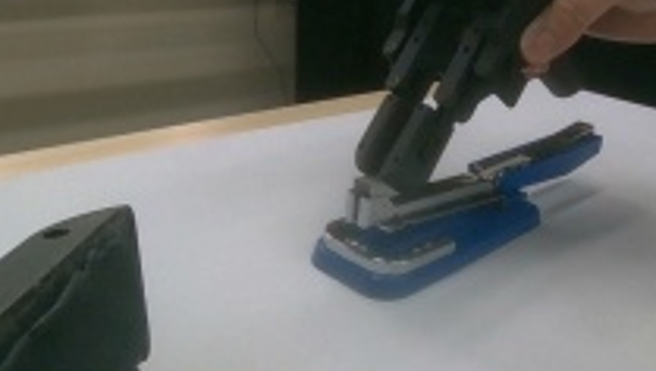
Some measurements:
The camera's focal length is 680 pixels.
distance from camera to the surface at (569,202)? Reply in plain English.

The camera is separated from the surface at (569,202) by 42.0 centimeters.

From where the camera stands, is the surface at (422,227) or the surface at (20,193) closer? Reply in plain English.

Of the surface at (422,227) and the surface at (20,193), the camera is closer to the surface at (422,227).

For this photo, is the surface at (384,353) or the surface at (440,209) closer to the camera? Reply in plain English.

Comparing the surface at (384,353) and the surface at (440,209), the smaller distance from the camera belongs to the surface at (384,353).

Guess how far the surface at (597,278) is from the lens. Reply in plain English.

The surface at (597,278) has a depth from the camera of 33.0 centimeters.

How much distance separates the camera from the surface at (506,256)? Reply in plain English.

The depth of the surface at (506,256) is 35.0 centimeters.

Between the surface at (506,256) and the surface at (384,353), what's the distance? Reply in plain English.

The Euclidean distance from the surface at (506,256) to the surface at (384,353) measures 11.1 centimeters.

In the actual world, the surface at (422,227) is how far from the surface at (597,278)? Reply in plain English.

Going straight from the surface at (422,227) to the surface at (597,278) covers 9.3 centimeters.

